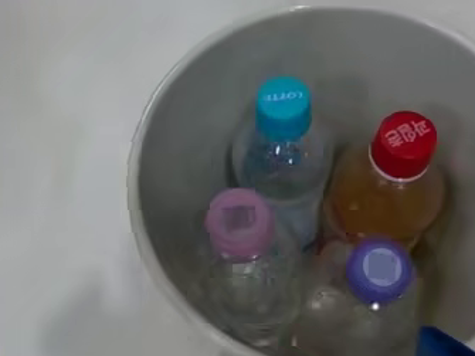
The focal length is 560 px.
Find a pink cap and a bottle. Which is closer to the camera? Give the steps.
Pink cap: pixel (238, 223), depth ≈ 27.4 cm
Bottle: pixel (281, 151), depth ≈ 32.0 cm
Compare the depths: 27.4 < 32.0
Answer: pink cap
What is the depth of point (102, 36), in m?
0.616
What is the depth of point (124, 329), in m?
0.478
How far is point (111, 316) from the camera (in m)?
0.484
